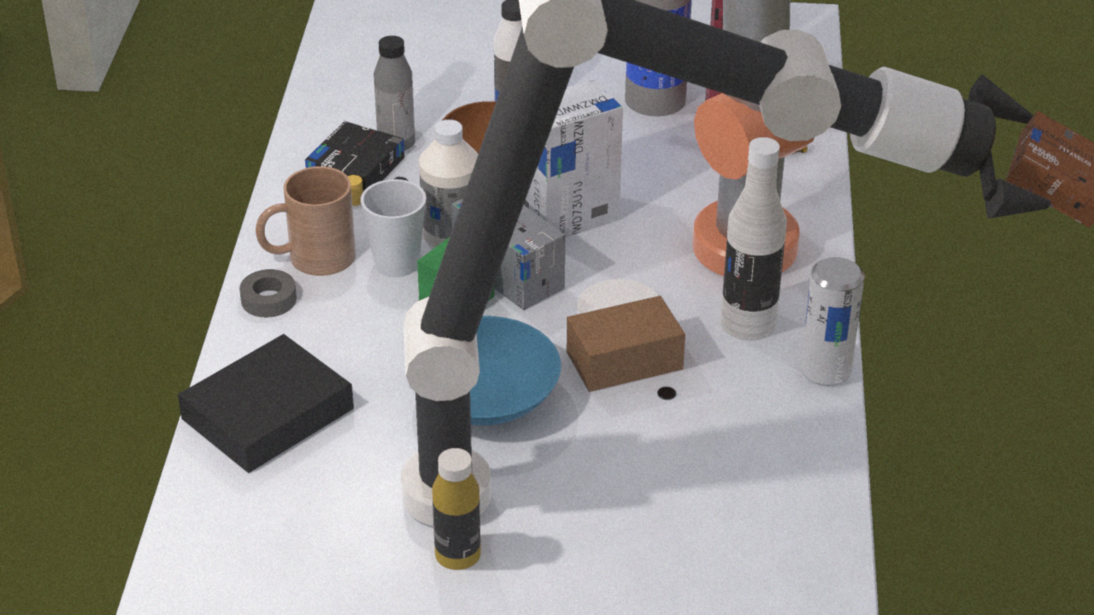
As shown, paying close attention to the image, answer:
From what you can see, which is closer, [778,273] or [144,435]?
[778,273]

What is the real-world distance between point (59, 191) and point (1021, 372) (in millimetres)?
1734

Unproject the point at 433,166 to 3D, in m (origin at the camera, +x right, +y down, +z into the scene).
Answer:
(-0.124, -0.155, 2.188)

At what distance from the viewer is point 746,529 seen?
1.915 meters

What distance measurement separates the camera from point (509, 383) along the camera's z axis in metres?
2.068

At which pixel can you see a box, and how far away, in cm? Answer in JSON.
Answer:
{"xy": [580, 162], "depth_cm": 221.0}

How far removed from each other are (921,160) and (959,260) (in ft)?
6.078

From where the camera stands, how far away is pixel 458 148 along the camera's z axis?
218.6 cm

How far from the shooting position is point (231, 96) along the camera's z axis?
3.891 metres

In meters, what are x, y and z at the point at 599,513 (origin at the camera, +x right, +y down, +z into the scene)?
(0.051, 0.199, 1.930)

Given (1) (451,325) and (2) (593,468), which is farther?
(2) (593,468)

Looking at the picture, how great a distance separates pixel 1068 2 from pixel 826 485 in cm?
249.9

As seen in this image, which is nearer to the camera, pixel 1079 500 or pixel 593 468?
pixel 593 468

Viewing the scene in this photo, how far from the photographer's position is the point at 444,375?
179.7cm

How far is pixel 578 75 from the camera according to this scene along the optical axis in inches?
99.41

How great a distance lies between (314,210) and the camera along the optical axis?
215.3cm

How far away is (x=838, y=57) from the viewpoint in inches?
100.81

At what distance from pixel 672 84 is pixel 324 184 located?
1.546 ft
